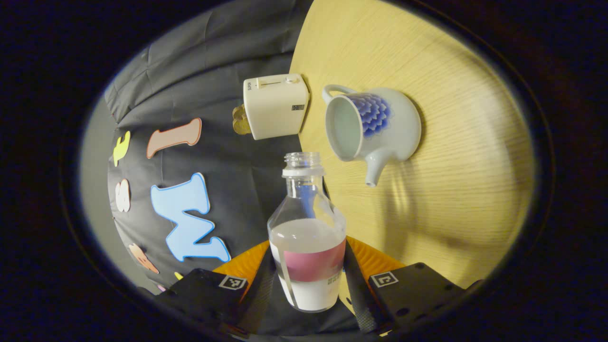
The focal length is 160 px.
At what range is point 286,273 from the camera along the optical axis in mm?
94

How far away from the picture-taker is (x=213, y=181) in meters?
0.461

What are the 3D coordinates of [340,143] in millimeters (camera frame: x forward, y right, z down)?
(139, 35, -33)

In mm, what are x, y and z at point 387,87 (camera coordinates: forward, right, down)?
(122, 93, -109)

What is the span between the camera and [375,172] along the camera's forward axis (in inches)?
4.46

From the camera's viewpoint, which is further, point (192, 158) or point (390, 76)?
point (192, 158)

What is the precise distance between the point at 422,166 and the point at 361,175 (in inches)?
5.00

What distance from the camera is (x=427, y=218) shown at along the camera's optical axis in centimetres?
12.1

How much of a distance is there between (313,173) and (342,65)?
212 millimetres

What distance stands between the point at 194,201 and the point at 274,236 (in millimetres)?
509

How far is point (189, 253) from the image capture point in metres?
0.390

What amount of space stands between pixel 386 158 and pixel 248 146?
0.487 m

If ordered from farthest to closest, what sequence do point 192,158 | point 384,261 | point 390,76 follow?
point 192,158
point 390,76
point 384,261

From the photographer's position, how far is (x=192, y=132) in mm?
474

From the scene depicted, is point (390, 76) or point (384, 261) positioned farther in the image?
point (390, 76)

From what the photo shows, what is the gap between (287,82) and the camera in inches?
11.70

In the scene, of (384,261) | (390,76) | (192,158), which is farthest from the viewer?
(192,158)

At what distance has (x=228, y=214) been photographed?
0.460 m

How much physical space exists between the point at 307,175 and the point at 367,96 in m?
0.091

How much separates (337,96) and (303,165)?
77 mm

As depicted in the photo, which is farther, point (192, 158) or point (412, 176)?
point (192, 158)

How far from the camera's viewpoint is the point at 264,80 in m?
0.288

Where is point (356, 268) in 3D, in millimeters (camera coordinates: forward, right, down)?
(79, 36, 71)
